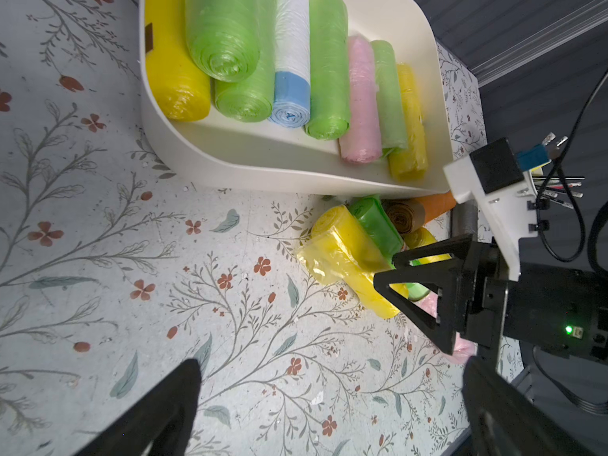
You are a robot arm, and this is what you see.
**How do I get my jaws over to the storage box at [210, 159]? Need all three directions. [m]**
Head 0.070 m left, 0.048 m up and 0.092 m forward.

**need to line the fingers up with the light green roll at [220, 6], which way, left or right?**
That's left.

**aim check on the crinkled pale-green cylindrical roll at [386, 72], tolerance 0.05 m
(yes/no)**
no

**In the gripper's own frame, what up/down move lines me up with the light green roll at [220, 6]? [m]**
The TCP, moving up or down in the gripper frame to center on the light green roll at [220, 6], needs to go 0.126 m up.

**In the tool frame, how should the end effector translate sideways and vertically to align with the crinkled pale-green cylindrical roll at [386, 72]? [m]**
To center the crinkled pale-green cylindrical roll at [386, 72] on the tool axis, the gripper moves 0.074 m right and 0.094 m up.

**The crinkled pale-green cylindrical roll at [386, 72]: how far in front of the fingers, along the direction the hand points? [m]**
0.326 m in the pointing direction.

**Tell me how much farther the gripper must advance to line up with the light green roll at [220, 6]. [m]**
Something like 0.145 m.

